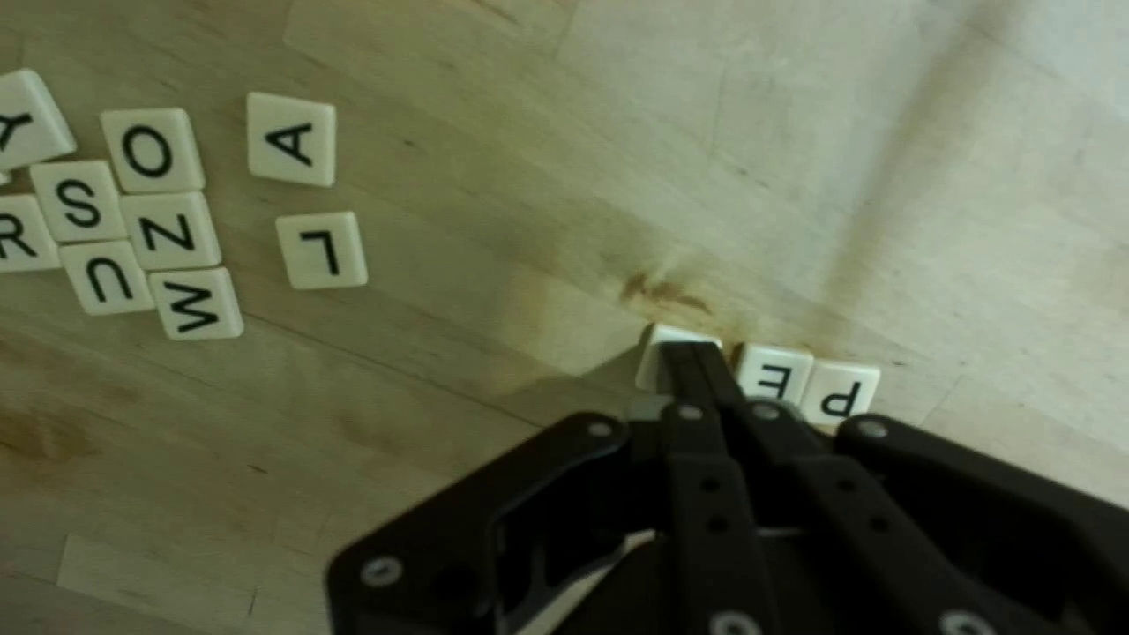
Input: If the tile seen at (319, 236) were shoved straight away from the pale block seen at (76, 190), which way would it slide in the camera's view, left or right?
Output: Right
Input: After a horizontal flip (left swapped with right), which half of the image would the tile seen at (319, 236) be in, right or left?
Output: Right
